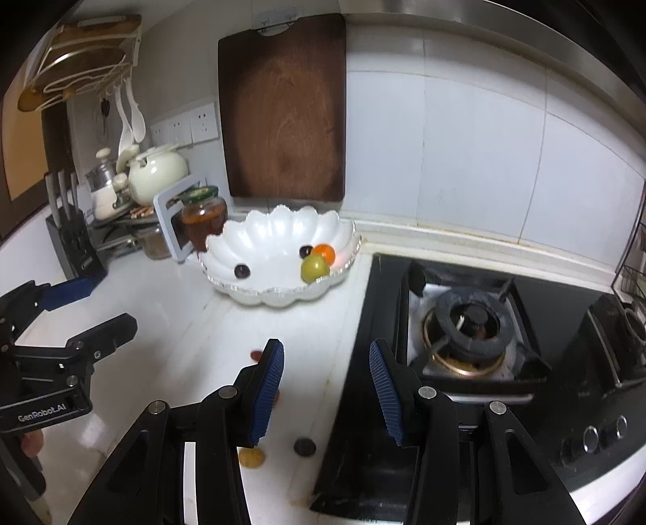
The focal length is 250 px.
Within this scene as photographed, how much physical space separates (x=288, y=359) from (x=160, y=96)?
2.336 ft

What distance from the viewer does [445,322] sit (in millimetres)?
280

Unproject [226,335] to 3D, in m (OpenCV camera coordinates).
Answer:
(-0.146, 0.085, 0.339)

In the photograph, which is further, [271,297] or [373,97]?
[373,97]

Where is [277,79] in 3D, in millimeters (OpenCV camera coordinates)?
(-90, -368, 348)

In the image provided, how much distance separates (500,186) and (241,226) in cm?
54.3

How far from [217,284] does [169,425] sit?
302 millimetres

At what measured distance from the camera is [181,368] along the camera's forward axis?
0.290m

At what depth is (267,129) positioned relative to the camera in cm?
41.7

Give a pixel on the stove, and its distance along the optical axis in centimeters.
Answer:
[464, 323], 28.4 centimeters

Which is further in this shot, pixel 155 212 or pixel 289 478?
pixel 155 212

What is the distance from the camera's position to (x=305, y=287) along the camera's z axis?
1.059 feet

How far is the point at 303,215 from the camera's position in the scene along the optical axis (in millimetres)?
524

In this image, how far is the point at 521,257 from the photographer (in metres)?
0.439

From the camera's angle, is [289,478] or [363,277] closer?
[289,478]

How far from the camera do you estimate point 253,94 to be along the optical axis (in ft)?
1.227

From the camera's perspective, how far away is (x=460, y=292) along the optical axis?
0.322 meters

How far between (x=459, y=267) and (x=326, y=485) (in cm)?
43.1
